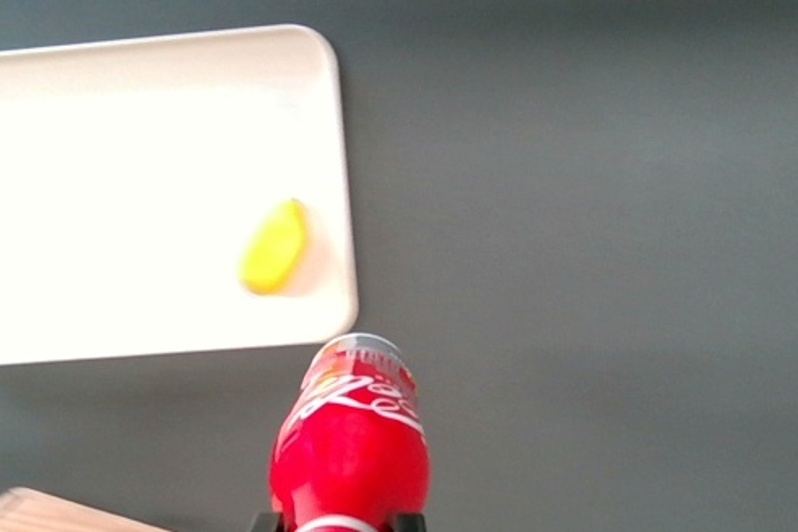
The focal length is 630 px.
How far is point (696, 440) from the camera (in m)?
0.577
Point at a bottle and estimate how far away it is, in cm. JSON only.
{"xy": [350, 469], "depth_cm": 15.7}
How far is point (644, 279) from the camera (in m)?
0.550
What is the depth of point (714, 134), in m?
0.526
